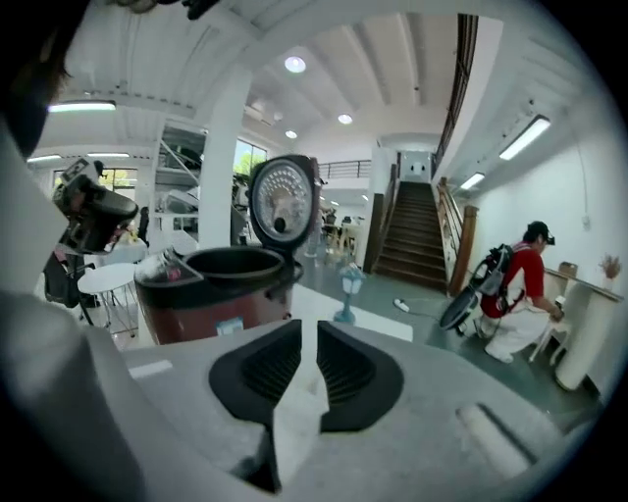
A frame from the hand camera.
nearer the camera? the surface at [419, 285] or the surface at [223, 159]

surface at [223, 159]

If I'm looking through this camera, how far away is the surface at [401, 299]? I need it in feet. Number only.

5.0

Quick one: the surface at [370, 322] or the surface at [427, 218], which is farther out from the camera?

surface at [427, 218]

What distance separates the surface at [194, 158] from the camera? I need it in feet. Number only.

3.5

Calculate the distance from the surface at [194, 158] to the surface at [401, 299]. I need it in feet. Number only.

8.8

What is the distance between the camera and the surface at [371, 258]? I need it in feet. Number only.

7.5

